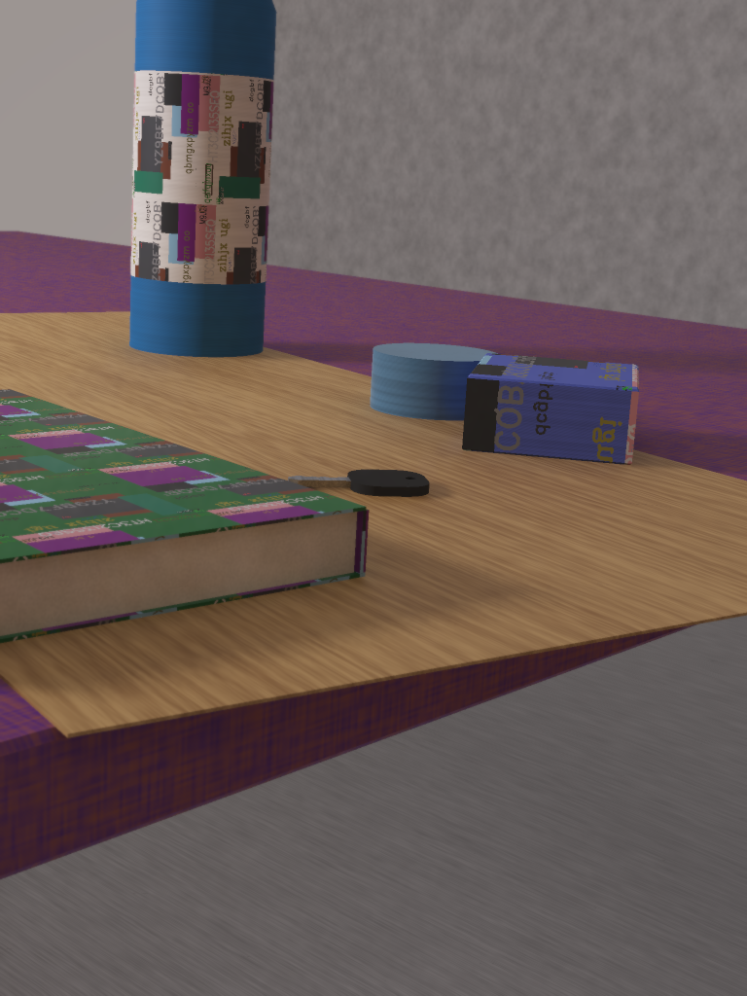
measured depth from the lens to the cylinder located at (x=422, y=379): 65.8 cm.
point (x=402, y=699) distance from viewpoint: 37.6 cm.
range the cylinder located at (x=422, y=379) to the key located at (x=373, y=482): 15.5 cm.
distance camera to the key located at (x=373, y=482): 51.3 cm.
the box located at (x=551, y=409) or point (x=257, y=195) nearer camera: The box located at (x=551, y=409).
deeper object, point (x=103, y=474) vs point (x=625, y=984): Point (x=625, y=984).
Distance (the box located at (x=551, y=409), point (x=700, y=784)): 162.4 cm.
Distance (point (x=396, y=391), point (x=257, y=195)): 20.2 cm.
